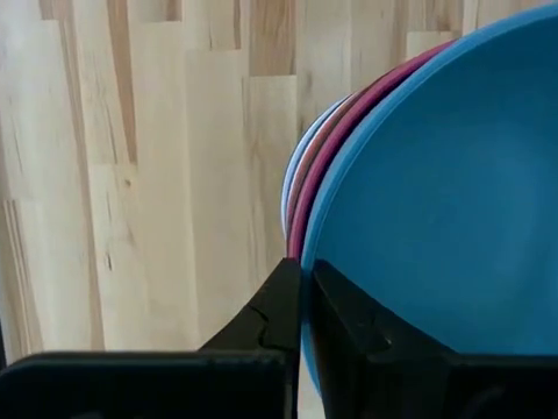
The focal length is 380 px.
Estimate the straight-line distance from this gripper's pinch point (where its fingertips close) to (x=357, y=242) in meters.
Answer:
0.032

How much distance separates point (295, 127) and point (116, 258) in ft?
0.641

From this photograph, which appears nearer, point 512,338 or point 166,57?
point 512,338

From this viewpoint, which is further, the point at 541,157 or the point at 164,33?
the point at 164,33

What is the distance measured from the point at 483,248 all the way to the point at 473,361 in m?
0.134

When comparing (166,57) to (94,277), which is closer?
(166,57)

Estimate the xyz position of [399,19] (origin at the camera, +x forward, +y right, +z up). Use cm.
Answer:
(30.0, 9.6, 15.2)

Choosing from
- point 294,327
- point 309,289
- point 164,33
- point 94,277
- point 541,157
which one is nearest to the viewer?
point 294,327

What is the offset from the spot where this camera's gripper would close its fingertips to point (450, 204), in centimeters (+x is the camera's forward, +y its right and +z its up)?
(3.7, 5.8, 2.2)

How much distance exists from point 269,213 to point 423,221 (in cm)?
19.1

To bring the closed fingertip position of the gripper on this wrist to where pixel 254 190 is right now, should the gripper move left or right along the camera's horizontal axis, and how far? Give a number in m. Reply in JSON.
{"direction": "left", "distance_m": 0.031}

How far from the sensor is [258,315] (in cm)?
7.1

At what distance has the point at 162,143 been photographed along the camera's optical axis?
31.8cm

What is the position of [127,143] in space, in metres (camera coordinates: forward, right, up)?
(0.318, -0.129, 0.056)

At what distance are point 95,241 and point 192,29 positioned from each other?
19.9cm

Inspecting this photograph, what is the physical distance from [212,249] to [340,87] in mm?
174

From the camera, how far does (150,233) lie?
329mm

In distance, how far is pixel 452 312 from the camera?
0.154 meters

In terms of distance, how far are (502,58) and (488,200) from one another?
0.185 feet

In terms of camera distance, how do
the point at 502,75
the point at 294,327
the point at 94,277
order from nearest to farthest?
the point at 294,327, the point at 502,75, the point at 94,277

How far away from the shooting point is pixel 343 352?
0.217 ft

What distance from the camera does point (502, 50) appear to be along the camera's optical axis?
0.111 meters

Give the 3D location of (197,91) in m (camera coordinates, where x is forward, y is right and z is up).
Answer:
(0.311, -0.068, 0.098)

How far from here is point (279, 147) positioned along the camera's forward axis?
0.317 meters

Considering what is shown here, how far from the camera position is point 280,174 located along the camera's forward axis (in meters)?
0.320

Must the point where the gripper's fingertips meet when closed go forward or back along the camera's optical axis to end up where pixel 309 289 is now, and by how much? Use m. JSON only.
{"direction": "back", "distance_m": 0.018}

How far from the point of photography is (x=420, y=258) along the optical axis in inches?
5.86
